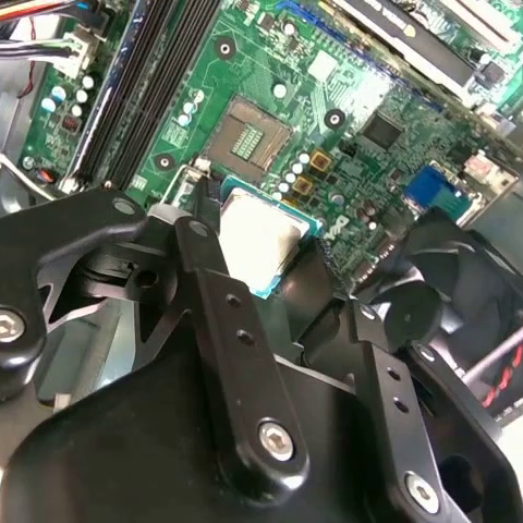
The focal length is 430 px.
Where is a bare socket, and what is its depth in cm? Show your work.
Location: (252, 136)
Endpoints: (219, 125), (275, 155)
Apparent size = sqrt((275 - 219)^2 + (155 - 125)^2) = 64 px
True size: about 3.9 cm
Distance from the camera = focal length * true size / apparent size = 430 * 3.9 / 64 = 26.2 cm
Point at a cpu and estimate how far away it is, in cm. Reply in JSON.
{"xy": [260, 236], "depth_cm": 15.2}
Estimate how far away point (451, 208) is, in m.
0.255
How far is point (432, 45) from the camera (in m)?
0.171
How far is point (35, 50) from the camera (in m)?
0.197
